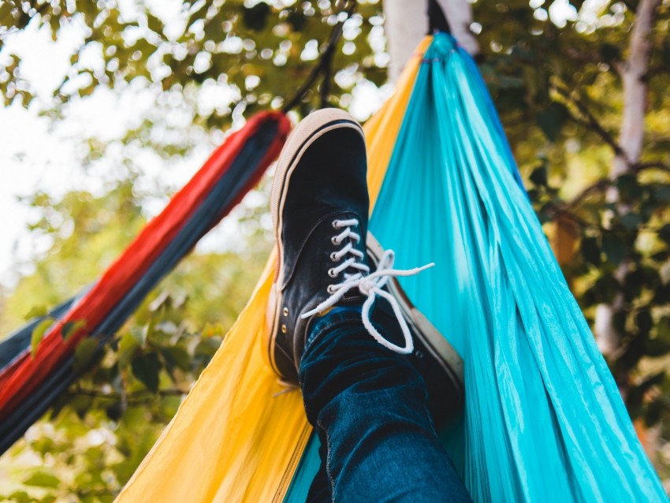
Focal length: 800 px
distance from the green leaf located at (39,333) to the shoelace bow located at (366,283) is roughly 15.5 inches
The image puts the shoelace bow at a depth of 30.4 inches.
Looking through the camera, the sneaker sole located at (280,195) is about 31.8 inches away.
The camera sees the green leaf located at (39,333) at a depth of 35.6 inches.
The camera is separated from the point at (282,428) by 30.5 inches.
Between the point at (488,186) and the point at (489,411), the nearer to the camera turns out to be the point at (489,411).
From the viewpoint of this photo, the point at (514,348) is 27.2 inches away.
The sneaker sole located at (280,195) and the point at (282,428) sit about 9.1 inches from each other.
